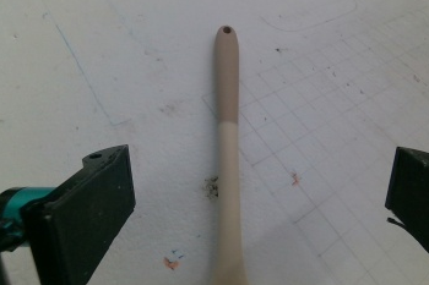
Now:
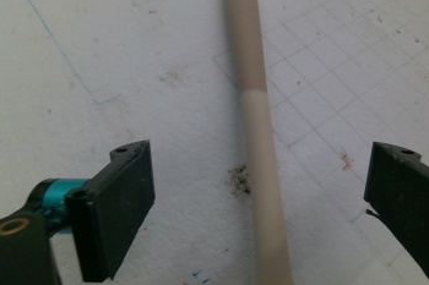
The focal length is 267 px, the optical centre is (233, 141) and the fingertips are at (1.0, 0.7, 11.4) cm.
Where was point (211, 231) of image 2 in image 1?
[188, 222]
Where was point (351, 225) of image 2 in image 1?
[293, 225]
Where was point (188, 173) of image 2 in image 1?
[175, 179]
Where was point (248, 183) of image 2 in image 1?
[218, 189]
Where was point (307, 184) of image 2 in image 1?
[263, 193]
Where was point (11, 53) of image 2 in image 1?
[53, 84]
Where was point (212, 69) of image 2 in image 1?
[200, 104]
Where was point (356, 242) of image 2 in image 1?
[296, 238]
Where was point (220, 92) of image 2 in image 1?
[204, 122]
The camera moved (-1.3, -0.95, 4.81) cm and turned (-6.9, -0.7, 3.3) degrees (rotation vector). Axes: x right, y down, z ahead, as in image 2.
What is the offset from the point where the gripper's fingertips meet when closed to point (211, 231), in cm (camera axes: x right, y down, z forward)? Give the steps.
Same point in image 1: (188, 222)
Lens distortion: small
Corrected for the turn = (188, 222) rotated by (6.9, 0.7, -3.3) degrees = (196, 190)
Shift in y = 190 - 231 = -41 px
Pixels from centre = 190 - 141 = 49 px
Depth = (focal length * move down - pixels from centre * move ahead) / shift = (267 * (-0.95) - 49 * 4.81) / (-41) = (-253.65 - 235.69) / (-41) = -489.34 / (-41) = 11.9 cm
Right of the camera = (x - centre x) * depth / focal length = (211 - 233) * 11.9 / 267 = -1.0 cm
Down from the camera = (y - centre y) * depth / focal length = (231 - 141) * 11.9 / 267 = 4.0 cm
Offset = (right, down, depth) - fingertips = (-1.0, 4.0, 11.9) - (1.0, 0.7, 11.4) = (-2.0, 3.3, 0.5) cm
Between the fingers? no
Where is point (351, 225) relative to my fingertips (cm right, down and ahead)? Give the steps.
Same point in image 1: (293, 225)
Lens distortion: small
Corrected for the turn = (293, 225) rotated by (6.9, 0.7, -3.3) degrees = (298, 187)
Shift in x = 298 - 351 = -53 px
Pixels from centre = 298 - 233 = 65 px
Depth = (focal length * move right - pixels from centre * move ahead) / shift = (267 * (-1.3) - 65 * 4.81) / (-53) = (-347.1 - 312.65) / (-53) = -659.75 / (-53) = 12.4 cm
Right of the camera = (x - centre x) * depth / focal length = (351 - 233) * 12.4 / 267 = 5.5 cm
Down from the camera = (y - centre y) * depth / focal length = (225 - 141) * 12.4 / 267 = 3.9 cm
Offset = (right, down, depth) - fingertips = (5.5, 3.9, 12.4) - (1.0, 0.7, 11.4) = (4.5, 3.2, 1.0) cm
Between the fingers? no
